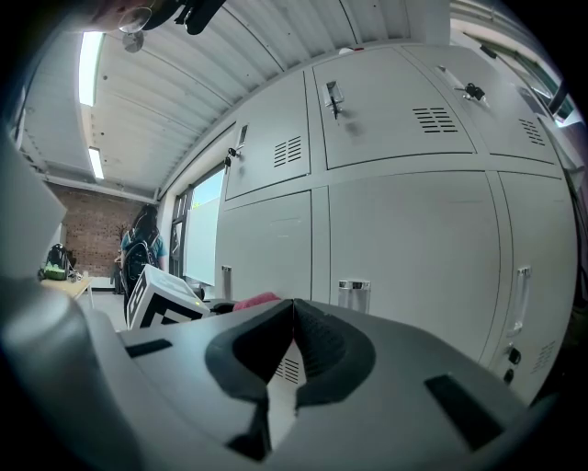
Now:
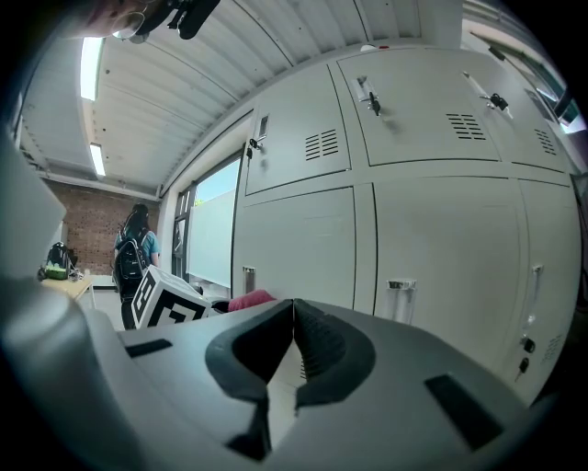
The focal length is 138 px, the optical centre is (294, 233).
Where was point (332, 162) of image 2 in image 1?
[295, 167]
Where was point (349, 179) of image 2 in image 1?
[308, 183]
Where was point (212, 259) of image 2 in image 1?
[208, 262]
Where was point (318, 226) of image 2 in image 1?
[280, 228]
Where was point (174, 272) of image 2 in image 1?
[172, 274]
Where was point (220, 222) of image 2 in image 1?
[216, 225]
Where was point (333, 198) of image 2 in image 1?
[293, 201]
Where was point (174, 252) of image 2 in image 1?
[171, 254]
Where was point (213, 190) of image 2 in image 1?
[209, 194]
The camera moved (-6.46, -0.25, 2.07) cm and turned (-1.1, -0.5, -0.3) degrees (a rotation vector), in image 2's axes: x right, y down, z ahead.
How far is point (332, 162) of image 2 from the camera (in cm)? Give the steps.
Match in image 1: (295, 167)
Lens distortion: too large to triangulate
Estimated depth ≈ 23.5 cm
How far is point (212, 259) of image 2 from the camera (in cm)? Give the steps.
Match in image 1: (208, 262)
Lens distortion: too large to triangulate
Estimated depth ≈ 178.4 cm
